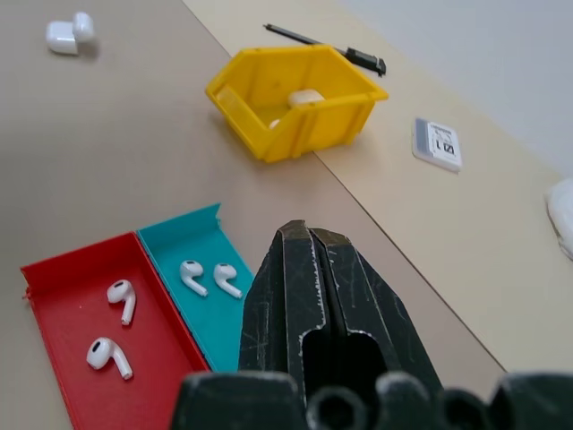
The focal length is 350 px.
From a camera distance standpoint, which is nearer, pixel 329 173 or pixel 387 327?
pixel 387 327

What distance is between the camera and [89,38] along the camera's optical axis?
419 mm

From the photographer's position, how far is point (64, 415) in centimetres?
19.8

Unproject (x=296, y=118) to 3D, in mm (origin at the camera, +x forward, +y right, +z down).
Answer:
(343, 15, -92)

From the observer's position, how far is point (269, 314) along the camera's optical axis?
6.2cm

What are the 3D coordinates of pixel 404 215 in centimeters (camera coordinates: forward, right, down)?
(38.9, 13.5, 0.2)

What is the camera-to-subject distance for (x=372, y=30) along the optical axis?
0.762 m

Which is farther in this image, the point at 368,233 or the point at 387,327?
the point at 368,233

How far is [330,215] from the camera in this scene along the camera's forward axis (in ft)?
1.179

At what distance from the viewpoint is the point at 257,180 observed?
1.192 feet

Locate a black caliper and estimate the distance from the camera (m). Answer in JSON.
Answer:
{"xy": [363, 60], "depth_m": 0.622}

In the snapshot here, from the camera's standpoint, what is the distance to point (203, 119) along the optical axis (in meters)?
0.404

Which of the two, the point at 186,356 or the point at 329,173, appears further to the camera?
the point at 329,173

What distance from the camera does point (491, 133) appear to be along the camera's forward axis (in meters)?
0.586

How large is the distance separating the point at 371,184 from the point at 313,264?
0.357 metres

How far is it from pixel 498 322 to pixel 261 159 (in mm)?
280

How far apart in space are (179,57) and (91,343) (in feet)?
1.284

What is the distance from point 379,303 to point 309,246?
1.8 centimetres
